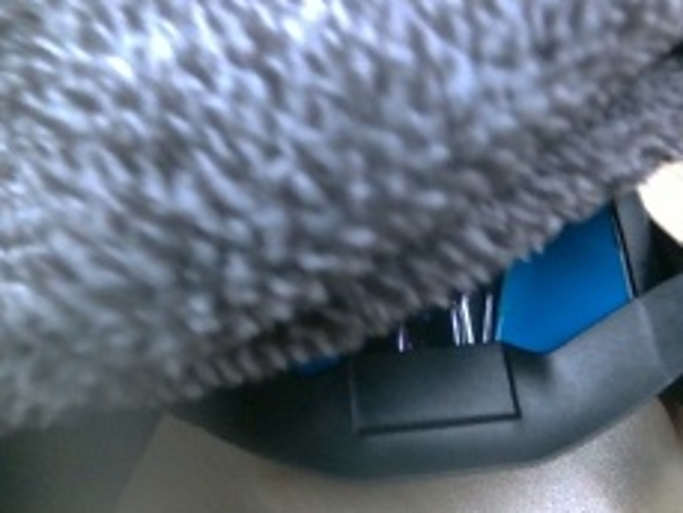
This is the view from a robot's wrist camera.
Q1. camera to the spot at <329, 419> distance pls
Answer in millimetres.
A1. 66 millimetres

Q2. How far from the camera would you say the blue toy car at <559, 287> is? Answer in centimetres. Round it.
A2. 7 centimetres

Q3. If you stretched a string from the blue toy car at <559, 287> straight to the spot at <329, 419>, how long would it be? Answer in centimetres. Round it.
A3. 3 centimetres

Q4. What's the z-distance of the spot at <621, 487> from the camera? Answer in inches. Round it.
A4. 4 inches

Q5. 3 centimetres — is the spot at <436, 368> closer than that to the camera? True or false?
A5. false

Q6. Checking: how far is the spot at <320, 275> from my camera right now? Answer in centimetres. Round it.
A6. 5 centimetres

